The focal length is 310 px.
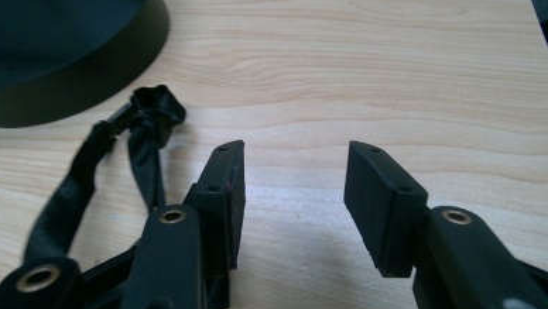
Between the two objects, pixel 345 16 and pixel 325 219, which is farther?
pixel 345 16

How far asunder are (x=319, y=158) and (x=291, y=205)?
2.8 cm

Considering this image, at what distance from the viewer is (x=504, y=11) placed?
0.198 metres

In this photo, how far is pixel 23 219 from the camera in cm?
14.0

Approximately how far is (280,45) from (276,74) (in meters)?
0.025

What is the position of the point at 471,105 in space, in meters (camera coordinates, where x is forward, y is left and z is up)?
(0.160, -0.102, 0.026)

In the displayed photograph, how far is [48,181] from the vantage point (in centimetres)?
15.1

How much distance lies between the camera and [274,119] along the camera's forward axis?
6.41 inches

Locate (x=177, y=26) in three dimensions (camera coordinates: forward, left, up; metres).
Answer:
(0.213, 0.068, 0.090)

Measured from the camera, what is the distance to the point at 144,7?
17.6 centimetres

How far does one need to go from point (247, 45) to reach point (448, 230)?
0.167 meters

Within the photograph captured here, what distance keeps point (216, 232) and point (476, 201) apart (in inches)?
4.59

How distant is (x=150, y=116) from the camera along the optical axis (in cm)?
13.2

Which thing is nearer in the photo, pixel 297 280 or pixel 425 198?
pixel 425 198

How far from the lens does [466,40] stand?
18.6 cm

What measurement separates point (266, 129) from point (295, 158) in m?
0.024

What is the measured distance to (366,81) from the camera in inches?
6.82

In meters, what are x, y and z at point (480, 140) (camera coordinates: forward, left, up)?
(0.148, -0.100, 0.007)

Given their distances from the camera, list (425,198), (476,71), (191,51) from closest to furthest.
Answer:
1. (425,198)
2. (476,71)
3. (191,51)

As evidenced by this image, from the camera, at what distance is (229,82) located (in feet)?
0.590

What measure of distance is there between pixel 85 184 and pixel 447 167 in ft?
0.536

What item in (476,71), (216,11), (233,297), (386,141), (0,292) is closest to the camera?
(0,292)
